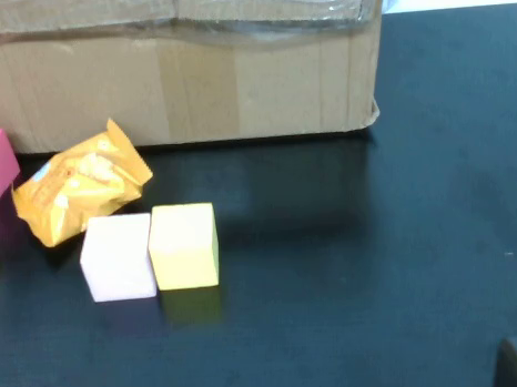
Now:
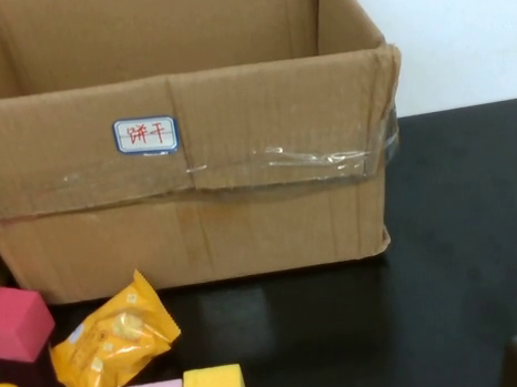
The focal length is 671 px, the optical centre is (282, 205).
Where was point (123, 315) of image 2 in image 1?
[93, 155]
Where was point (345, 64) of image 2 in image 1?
out of view
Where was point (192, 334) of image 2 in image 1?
[165, 191]
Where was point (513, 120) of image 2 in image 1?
[514, 20]
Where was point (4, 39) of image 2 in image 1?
out of view
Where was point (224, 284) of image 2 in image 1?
[203, 146]
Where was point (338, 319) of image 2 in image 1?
[320, 183]
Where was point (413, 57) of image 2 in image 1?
out of view
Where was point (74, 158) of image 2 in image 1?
out of view
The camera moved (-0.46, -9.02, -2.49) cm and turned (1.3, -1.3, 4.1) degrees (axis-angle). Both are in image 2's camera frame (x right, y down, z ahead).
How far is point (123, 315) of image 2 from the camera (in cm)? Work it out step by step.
Same point in image 1: (93, 155)
Lens distortion: small
Without the rotation = (93, 155) rotated by (-1.3, 1.3, -4.1) degrees = (107, 184)
Shift in y = 184 - 315 = -131 px
Pixels from centre = 184 - 205 = -21 px
Depth = (focal length * move down - pixels from centre * move ahead) / shift = (671 * (-9.02) - (-21) * (-2.49)) / (-131) = (-6052.42 - 52.29) / (-131) = -6104.71 / (-131) = 46.6 cm
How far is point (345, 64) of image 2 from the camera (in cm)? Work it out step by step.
Same point in image 1: out of view, so can't triangulate
Depth by eye ~ 40.1 cm
